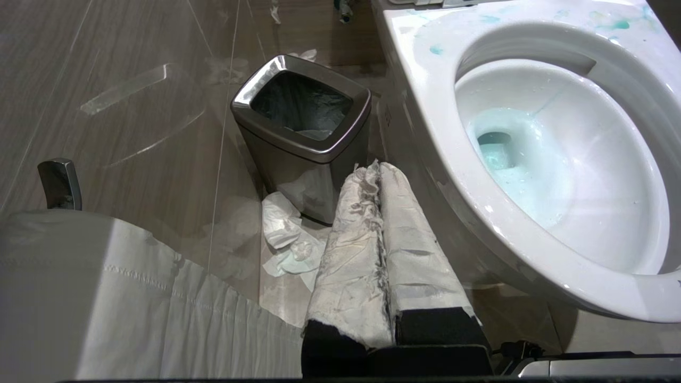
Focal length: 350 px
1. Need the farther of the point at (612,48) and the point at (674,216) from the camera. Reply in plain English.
The farther one is the point at (612,48).
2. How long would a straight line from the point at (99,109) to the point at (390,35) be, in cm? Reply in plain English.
41.0 cm
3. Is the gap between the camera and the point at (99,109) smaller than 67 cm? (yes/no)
yes
